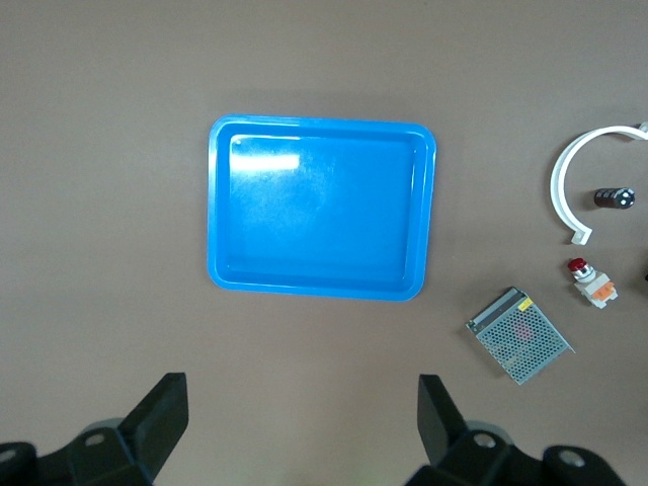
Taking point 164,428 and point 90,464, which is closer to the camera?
point 90,464

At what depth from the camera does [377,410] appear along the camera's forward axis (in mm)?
665

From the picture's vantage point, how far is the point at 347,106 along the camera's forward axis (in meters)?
0.59

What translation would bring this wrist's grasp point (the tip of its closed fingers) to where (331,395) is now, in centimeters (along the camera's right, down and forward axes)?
(1.8, 18.9, 50.0)

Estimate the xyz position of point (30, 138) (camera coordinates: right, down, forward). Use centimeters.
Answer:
(-46.8, -17.3, 61.5)

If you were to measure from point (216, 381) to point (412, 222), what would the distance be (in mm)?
422

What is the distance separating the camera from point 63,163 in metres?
0.62

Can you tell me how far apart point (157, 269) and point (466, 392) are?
552 mm

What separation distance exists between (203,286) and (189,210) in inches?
4.92

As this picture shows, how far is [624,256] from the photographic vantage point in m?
0.61

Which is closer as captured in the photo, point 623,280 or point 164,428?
point 164,428

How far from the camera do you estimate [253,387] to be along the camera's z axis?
66.6 cm

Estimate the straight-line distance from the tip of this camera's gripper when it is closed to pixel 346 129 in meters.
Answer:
0.47

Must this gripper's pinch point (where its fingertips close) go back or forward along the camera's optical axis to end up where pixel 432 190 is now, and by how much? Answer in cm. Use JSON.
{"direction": "forward", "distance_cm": 42.0}

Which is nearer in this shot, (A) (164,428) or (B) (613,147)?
(A) (164,428)

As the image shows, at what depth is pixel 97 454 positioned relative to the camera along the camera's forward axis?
98mm

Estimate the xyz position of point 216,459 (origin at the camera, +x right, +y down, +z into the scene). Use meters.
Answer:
(-0.196, 0.375, 0.689)

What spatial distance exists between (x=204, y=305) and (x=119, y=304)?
143 mm

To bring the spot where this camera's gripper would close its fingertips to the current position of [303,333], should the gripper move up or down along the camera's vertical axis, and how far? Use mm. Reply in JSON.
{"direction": "down", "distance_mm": 80}

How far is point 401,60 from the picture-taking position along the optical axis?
1.903 feet

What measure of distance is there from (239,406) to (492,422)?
0.43 m

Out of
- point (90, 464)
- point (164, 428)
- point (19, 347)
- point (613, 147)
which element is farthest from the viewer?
point (19, 347)

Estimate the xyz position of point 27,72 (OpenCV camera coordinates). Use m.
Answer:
(-0.461, -0.269, 0.600)

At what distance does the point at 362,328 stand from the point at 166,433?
0.53 metres

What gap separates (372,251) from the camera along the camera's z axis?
2.043 ft

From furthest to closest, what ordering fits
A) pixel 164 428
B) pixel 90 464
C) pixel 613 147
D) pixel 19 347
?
pixel 19 347
pixel 613 147
pixel 164 428
pixel 90 464

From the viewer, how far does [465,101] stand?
58.6cm
